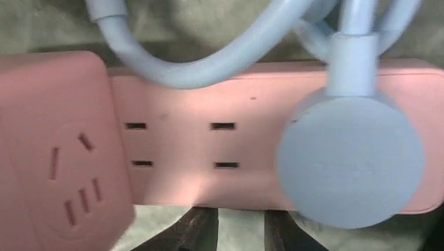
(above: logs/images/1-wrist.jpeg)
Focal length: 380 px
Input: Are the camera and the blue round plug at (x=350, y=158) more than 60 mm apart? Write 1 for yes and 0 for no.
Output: 1
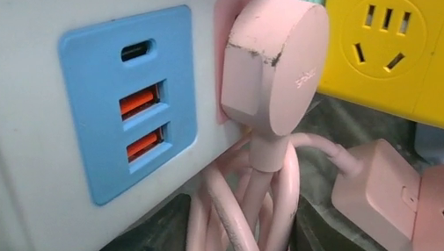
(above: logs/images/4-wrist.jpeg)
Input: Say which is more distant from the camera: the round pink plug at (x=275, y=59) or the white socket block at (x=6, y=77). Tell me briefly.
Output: That would be the round pink plug.
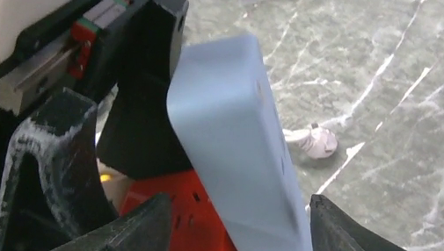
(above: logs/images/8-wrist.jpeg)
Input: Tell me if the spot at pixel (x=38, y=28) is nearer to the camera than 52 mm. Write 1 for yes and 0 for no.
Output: 0
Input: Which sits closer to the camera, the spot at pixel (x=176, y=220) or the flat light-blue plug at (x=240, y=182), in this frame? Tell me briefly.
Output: The flat light-blue plug at (x=240, y=182), I think.
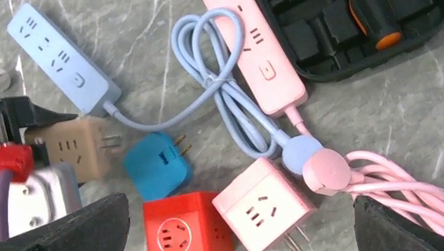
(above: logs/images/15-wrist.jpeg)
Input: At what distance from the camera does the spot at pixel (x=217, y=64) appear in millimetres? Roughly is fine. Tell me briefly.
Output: About 407 mm from the camera.
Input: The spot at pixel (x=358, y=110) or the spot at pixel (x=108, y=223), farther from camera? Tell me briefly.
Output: Looks like the spot at pixel (x=358, y=110).
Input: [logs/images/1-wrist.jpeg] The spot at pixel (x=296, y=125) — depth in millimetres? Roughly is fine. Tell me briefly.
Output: Depth: 88 mm.
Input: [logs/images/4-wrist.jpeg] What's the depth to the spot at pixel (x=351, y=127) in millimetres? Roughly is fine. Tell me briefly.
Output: Roughly 274 mm.
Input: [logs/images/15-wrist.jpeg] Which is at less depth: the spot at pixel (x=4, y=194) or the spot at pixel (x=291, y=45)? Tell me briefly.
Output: Closer: the spot at pixel (x=4, y=194)
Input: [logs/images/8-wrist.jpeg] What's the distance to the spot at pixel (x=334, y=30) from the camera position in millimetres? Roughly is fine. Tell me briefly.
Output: Approximately 451 mm.
